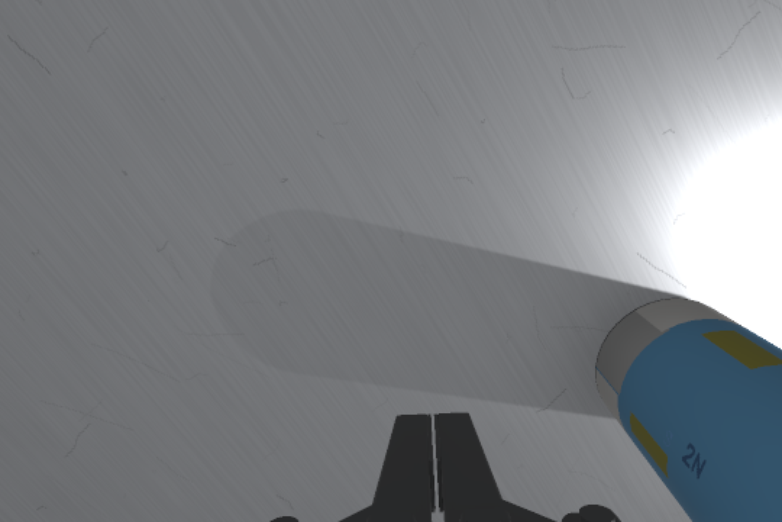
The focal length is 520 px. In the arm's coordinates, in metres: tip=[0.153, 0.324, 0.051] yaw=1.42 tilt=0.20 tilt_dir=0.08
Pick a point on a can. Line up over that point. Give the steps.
Can: at (736, 419)
Going straight down, the gripper lands at: (413, 280)
Gap right in the image ≈ 0.093 m
Gap up in the image ≈ -0.023 m
Image right, in the arm's axes = (cos(yaw), sin(yaw)) = (cos(1.42), sin(1.42)) = (0.150, 0.989)
Image up, in the arm's axes = (-sin(yaw), cos(yaw)) = (-0.989, 0.150)
Move = gap right × image right + gap up × image up = 0.093 × (0.150, 0.989) + (-0.023) × (-0.989, 0.150) = (0.037, 0.089) m
Goal = tip + move = (0.153, 0.324) + (0.037, 0.089) = (0.190, 0.413) m
Distance to move = √(0.037² + 0.089²) = 0.096 m
Lined up before the move (within 0.02 m)? 0.096 ≥ 0.02, so no
